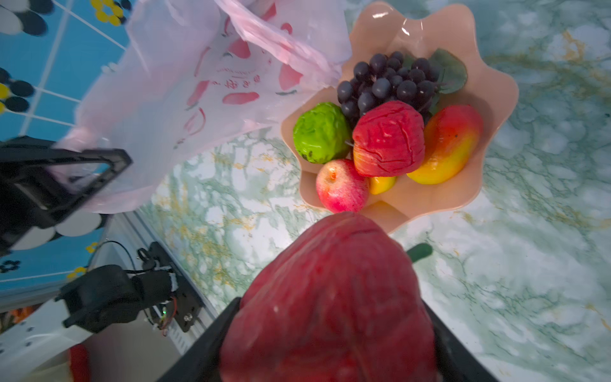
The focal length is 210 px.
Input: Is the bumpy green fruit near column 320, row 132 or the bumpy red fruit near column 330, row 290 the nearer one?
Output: The bumpy red fruit.
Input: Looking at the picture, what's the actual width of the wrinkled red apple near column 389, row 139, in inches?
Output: 2.4 in.
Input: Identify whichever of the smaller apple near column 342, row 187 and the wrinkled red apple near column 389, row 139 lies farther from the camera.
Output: The smaller apple.
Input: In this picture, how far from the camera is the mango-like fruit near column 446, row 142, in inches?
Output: 7.8 in.
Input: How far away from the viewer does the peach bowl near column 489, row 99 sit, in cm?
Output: 21.0 cm.
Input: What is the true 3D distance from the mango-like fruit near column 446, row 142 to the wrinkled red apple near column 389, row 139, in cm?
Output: 6.0 cm.
